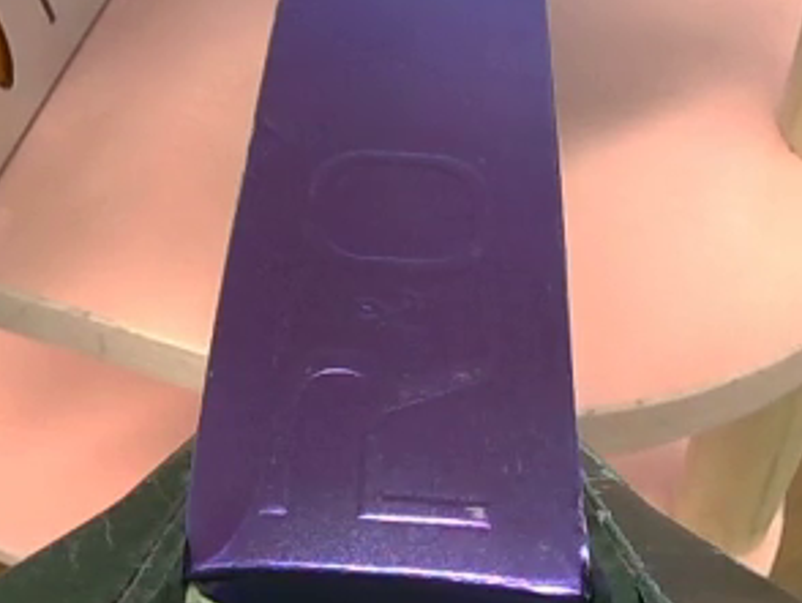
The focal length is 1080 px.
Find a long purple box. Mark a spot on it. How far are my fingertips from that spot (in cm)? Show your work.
Where the fingertips would meet: at (388, 446), depth ≈ 14.9 cm
Long purple box: at (385, 492), depth ≈ 10.7 cm
Ahead = object depth - fingertip depth = 10.7 - 14.9 = -4.2 cm
Right of the fingertips ≈ 0.0 cm
Down from the fingertips ≈ 0.0 cm
Total distance = sqrt(ahead^2 + right^2 + down^2) = sqrt((-4.2)^2 + 0.0^2 + 0.0^2) = 4.2 cm
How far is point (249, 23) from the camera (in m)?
0.243
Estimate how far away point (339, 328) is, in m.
0.120
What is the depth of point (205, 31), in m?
0.243
